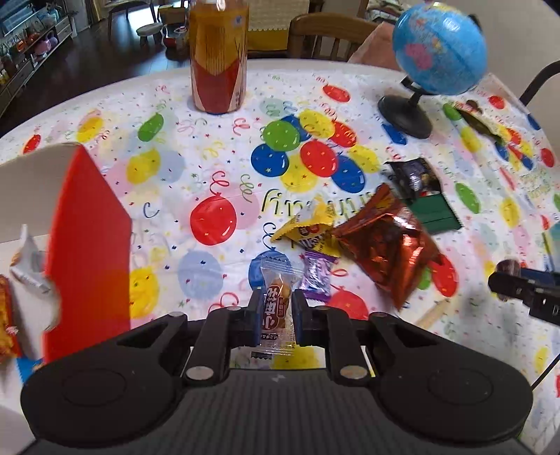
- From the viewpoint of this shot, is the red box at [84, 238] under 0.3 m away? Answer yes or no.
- yes
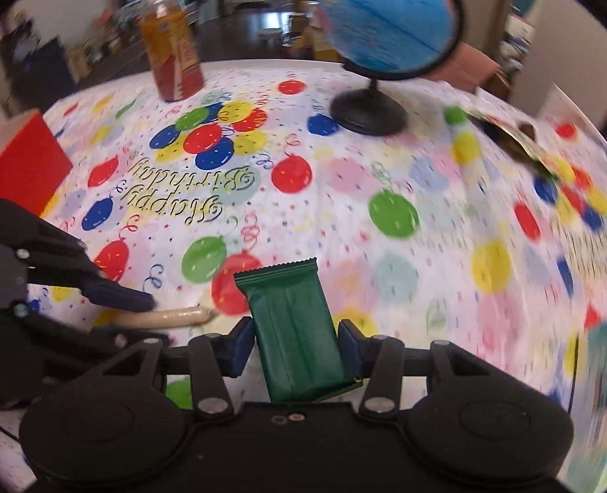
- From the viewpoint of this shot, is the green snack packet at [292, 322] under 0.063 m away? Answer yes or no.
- no
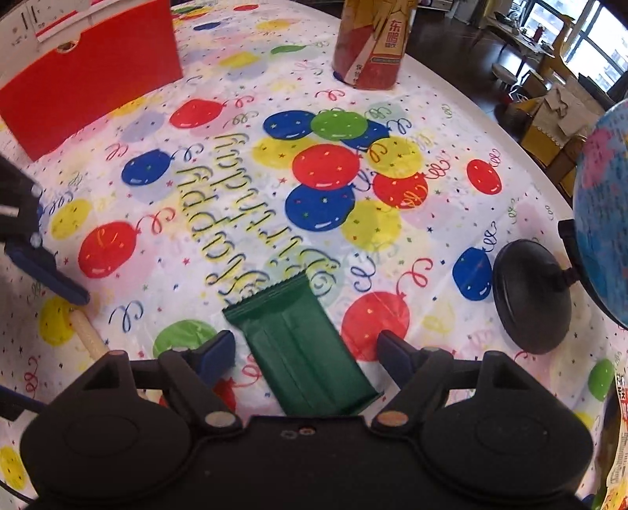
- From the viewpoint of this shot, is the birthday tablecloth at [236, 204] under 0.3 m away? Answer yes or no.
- yes
